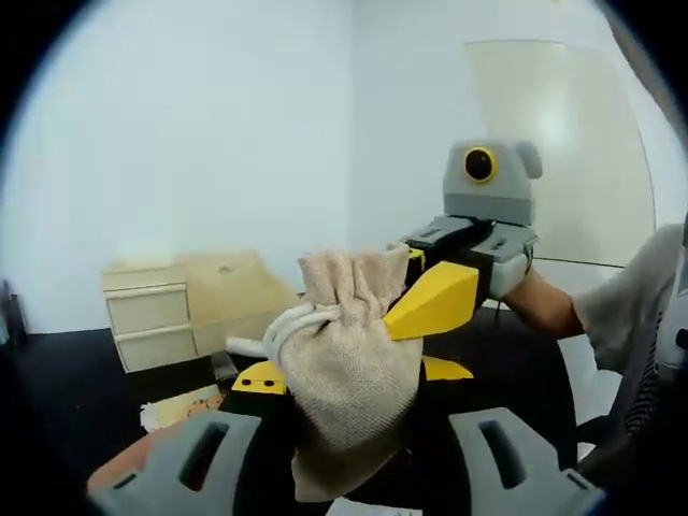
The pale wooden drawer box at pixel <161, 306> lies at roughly 0.23 m from the camera.
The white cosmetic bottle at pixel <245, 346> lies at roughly 0.30 m from the camera.
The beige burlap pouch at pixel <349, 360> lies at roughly 0.07 m from the camera.
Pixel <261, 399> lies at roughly 0.07 m from the camera.
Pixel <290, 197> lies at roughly 0.65 m from the camera.
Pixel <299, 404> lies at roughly 0.07 m from the camera.
